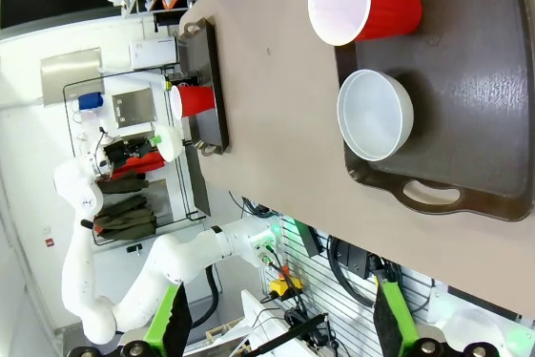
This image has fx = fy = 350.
Which side of centre, right or left, is the only one the bowl near [373, 106] is present in? Answer: right
Which side of the image centre has room free of the bowl near [373, 106], left or right? Answer: left
